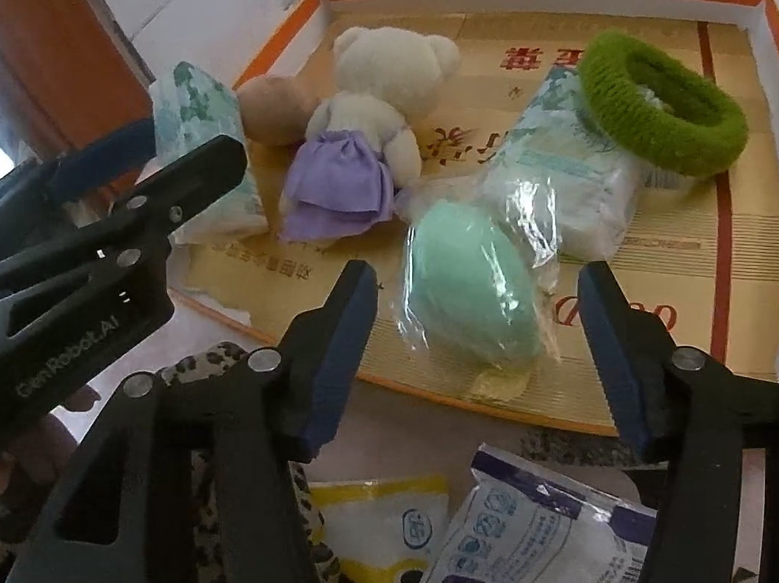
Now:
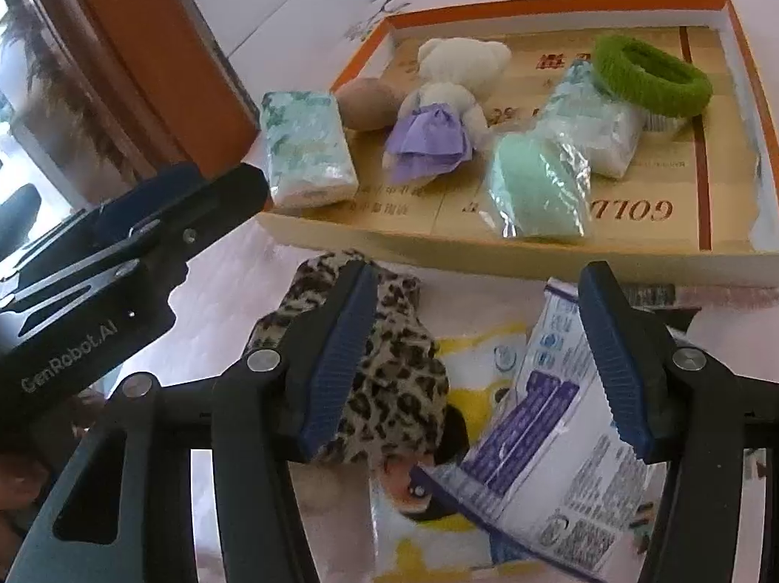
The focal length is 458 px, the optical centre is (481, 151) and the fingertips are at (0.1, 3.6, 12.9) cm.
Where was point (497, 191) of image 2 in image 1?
[412, 298]
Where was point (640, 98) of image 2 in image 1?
[647, 149]
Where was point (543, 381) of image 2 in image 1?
out of view
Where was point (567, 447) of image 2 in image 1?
out of view
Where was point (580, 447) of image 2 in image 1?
out of view
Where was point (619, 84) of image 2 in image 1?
[618, 126]
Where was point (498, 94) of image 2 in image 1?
[443, 107]
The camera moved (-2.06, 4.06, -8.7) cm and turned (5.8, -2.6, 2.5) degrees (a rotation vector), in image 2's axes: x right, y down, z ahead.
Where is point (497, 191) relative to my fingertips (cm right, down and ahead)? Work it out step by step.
In image 1: (412, 298)
Lens distortion: small
Without the rotation = (412, 298) rotated by (-5.8, 2.6, -2.5) degrees = (439, 353)
Disparity in y = 353 - 191 = 162 px
Pixels from centre = 353 - 151 = 202 px
Depth = (focal length * move down - pixels from centre * move ahead) / disparity = (458 * 4.06 - 202 * (-8.7)) / 162 = (1859.48 - (-1757.4)) / 162 = 3616.88 / 162 = 22.3 cm
Right of the camera = (x - centre x) * depth / focal length = (497 - 481) * 22.3 / 458 = 0.8 cm
Down from the camera = (y - centre y) * depth / focal length = (191 - 151) * 22.3 / 458 = 1.9 cm
Offset = (right, down, depth) - fingertips = (0.8, 1.9, 22.3) - (0.1, 3.6, 12.9) = (0.7, -1.7, 9.4) cm
Between the fingers? no
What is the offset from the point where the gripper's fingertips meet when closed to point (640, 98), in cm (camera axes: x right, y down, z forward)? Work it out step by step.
In image 1: (647, 149)
Lens distortion: small
Without the rotation = (647, 149) rotated by (-5.8, 2.6, -2.5) degrees = (672, 188)
Disparity in y = 188 - 98 = 90 px
Pixels from centre = 188 - 151 = 37 px
Depth = (focal length * move down - pixels from centre * move ahead) / disparity = (458 * 4.06 - 37 * (-8.7)) / 90 = (1859.48 - (-321.9)) / 90 = 2181.38 / 90 = 24.2 cm
Right of the camera ~ 8.8 cm
Down from the camera ~ -2.9 cm
Offset = (right, down, depth) - fingertips = (8.8, -2.9, 24.2) - (0.1, 3.6, 12.9) = (8.7, -6.5, 11.3) cm
Between the fingers? no
